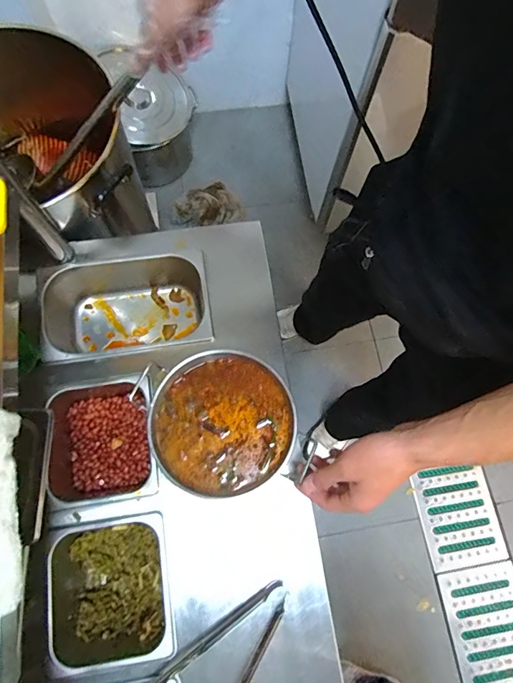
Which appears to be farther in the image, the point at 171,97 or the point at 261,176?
the point at 261,176

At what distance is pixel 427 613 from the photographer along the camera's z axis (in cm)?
121.4

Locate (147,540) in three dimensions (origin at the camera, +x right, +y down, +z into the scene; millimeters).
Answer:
(-149, 272, 563)

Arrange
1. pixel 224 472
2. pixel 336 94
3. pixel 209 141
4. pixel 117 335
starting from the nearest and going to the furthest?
pixel 224 472
pixel 117 335
pixel 336 94
pixel 209 141

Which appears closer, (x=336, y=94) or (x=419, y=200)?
(x=419, y=200)

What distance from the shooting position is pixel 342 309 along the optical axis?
973 mm

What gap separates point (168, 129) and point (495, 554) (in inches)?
66.97

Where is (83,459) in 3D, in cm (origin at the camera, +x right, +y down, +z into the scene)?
(-26.6, 18.1, 63.2)

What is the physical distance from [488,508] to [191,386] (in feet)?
3.972

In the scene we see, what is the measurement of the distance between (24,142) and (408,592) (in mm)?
1540

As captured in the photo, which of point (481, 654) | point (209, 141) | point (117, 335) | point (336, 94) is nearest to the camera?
point (117, 335)

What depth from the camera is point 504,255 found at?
39.7 centimetres

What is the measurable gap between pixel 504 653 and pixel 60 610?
1.299 meters

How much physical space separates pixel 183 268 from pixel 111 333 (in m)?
0.170

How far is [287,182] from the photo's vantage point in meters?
1.572

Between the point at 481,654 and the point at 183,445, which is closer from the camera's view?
the point at 183,445

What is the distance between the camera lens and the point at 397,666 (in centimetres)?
115.9

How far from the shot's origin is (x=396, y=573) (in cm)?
124.3

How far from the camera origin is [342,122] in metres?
1.413

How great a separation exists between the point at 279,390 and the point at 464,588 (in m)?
1.140

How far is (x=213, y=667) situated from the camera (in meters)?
0.533

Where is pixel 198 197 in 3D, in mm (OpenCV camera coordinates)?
(-208, -518, 1483)

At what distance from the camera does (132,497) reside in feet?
1.839
